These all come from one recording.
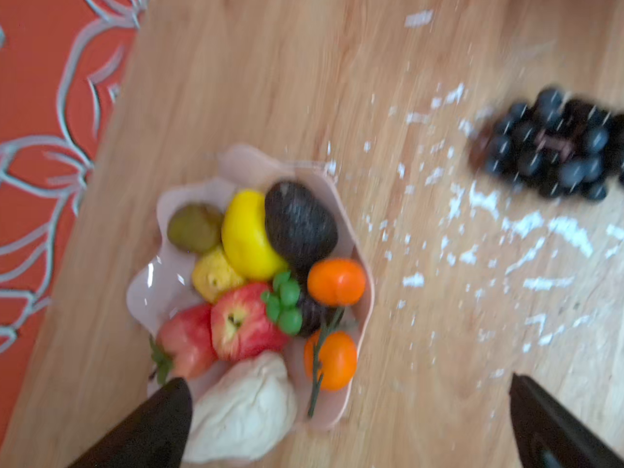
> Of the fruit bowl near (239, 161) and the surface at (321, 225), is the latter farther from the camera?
No
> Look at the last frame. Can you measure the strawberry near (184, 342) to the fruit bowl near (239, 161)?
They're about 6.4 inches apart.
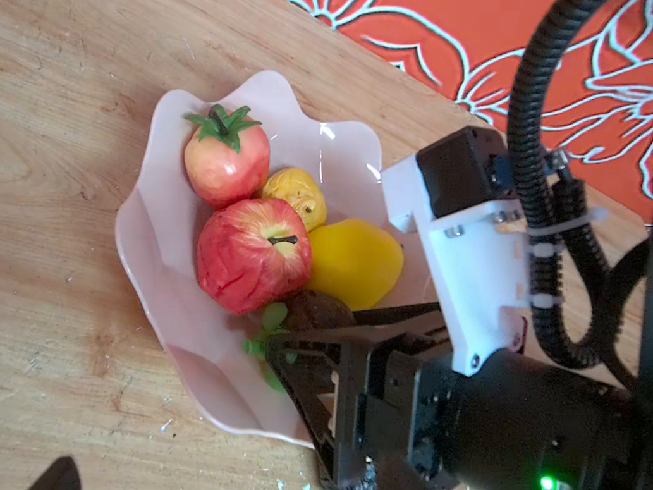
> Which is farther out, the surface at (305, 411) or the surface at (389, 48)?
That's the surface at (389, 48).
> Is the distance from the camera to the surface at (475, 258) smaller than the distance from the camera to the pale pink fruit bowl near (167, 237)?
Yes
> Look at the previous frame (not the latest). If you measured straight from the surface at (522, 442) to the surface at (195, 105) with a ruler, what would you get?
Approximately 17.8 inches.
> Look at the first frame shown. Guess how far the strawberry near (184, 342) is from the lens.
Depth: 12.3 inches.
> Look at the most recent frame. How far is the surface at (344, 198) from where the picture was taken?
14.5 inches, roughly.
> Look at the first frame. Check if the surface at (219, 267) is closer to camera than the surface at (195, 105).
Yes
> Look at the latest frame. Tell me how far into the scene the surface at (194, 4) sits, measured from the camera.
Looks like 15.9 inches.
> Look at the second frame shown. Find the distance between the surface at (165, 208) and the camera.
Maybe 10.0 inches.
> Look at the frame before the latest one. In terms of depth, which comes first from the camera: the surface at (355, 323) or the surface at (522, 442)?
That would be the surface at (522, 442).
